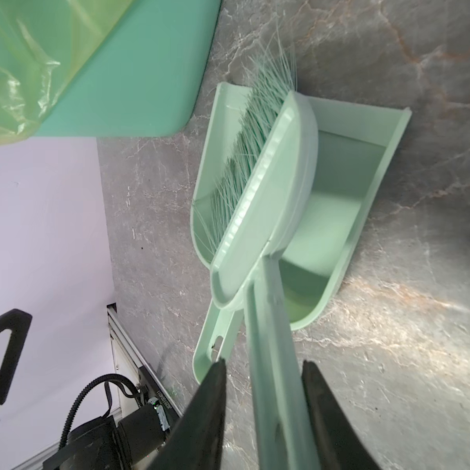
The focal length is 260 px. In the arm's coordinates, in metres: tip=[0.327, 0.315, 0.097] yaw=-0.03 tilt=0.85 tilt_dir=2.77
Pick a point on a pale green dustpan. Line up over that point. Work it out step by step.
Pale green dustpan: at (361, 131)
Spot straight below the gripper: (259, 376)
Gap right in the image: about -0.009 m, ignoring height (the point only appears right of the landing spot because of the viewpoint)
Gap up in the image: about 0.086 m
Image right, in the arm's axes = (cos(yaw), sin(yaw)) = (cos(-0.03), sin(-0.03)) = (1.000, -0.030)
Image up, in the arm's axes = (-sin(yaw), cos(yaw)) = (0.030, 1.000)
Move = gap right * image right + gap up * image up = -0.009 * (1.000, -0.030) + 0.086 * (0.030, 1.000) = (-0.006, 0.086) m
New position = tip + move = (0.327, 0.315) + (-0.006, 0.086) = (0.321, 0.401) m
Length of the move = sqrt((-0.006)^2 + 0.086^2) = 0.086 m
Lined up to begin with (within 0.02 m)? 0.086 >= 0.02, so no
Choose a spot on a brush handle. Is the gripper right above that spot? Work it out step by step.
Brush handle: at (280, 408)
Spot straight below the gripper: (259, 376)
Gap right in the image: about 0.017 m
Gap up in the image: about 0.005 m, ignoring height (the point only appears below the landing spot because of the viewpoint)
Image right, in the arm's axes = (cos(yaw), sin(yaw)) = (cos(-0.03), sin(-0.03)) = (1.000, -0.030)
Image up, in the arm's axes = (-sin(yaw), cos(yaw)) = (0.030, 1.000)
Move = gap right * image right + gap up * image up = 0.017 * (1.000, -0.030) + 0.005 * (0.030, 1.000) = (0.017, 0.004) m
New position = tip + move = (0.327, 0.315) + (0.017, 0.004) = (0.344, 0.319) m
Length of the move = sqrt(0.017^2 + 0.004^2) = 0.017 m
Lined up (within 0.02 m)? 0.017 < 0.02, so yes
